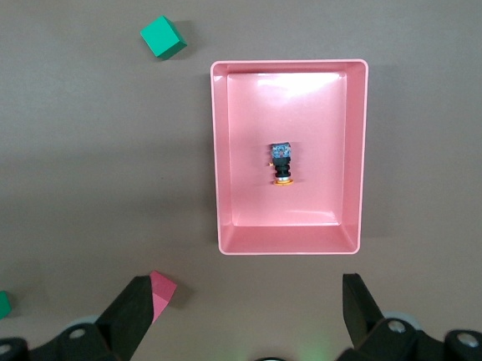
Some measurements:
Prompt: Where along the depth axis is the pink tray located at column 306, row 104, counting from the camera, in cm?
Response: 59.7 cm

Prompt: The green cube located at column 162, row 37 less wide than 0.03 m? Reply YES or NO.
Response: NO

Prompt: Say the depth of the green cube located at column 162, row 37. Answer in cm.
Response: 53.3 cm

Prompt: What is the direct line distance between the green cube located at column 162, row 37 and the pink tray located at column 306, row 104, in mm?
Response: 274 mm

